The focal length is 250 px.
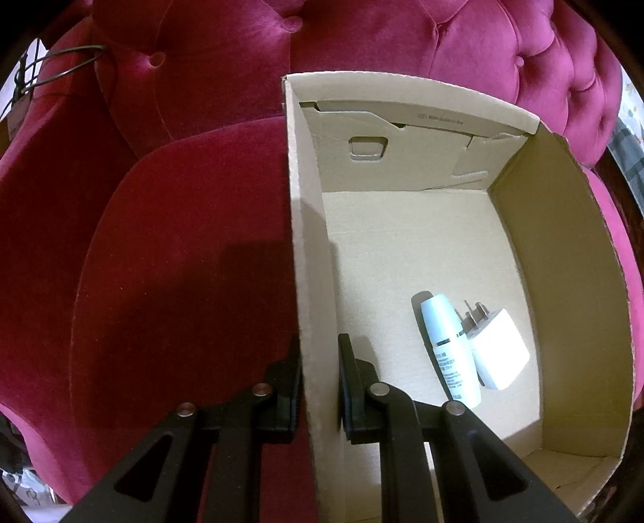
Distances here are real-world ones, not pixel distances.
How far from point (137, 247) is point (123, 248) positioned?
0.023 metres

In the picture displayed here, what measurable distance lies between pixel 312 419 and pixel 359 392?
1.09 inches

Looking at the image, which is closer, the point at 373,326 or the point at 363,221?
the point at 373,326

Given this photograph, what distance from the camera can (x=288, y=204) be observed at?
0.708 feet

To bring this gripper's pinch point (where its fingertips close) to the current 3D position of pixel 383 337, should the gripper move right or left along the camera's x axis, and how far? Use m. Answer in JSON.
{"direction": "right", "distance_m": 0.050}

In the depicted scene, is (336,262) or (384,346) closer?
(384,346)

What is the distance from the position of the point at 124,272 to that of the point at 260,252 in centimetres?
14.7

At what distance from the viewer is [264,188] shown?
0.226 meters

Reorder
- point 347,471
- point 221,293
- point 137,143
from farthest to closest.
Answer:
point 137,143 → point 221,293 → point 347,471

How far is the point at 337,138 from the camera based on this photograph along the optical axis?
15.9 centimetres

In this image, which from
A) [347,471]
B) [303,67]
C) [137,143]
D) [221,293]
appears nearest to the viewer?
[347,471]

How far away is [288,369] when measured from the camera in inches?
3.39

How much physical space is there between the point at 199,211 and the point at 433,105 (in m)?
0.222

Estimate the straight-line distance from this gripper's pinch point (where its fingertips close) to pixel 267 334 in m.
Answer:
0.052

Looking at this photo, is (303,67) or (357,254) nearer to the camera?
(357,254)

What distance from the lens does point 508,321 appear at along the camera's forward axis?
0.141 metres

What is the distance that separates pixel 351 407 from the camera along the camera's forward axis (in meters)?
0.072

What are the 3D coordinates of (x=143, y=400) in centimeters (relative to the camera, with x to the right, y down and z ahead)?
(-14.1, 10.4, 15.0)

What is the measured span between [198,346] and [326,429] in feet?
0.464

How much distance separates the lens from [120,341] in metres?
0.169

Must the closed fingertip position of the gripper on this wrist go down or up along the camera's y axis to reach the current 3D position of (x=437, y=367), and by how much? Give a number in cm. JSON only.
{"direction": "down", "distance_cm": 3.3}

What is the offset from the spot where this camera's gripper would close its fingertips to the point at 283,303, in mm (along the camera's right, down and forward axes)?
(-22, -15, 49)

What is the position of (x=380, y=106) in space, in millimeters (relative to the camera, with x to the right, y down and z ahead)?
(44, -112, 131)

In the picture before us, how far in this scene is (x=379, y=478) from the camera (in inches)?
5.08

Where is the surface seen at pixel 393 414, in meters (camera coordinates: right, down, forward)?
(0.024, 0.043, 0.065)

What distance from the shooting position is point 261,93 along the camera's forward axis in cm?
25.5

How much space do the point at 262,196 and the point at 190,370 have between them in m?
0.164
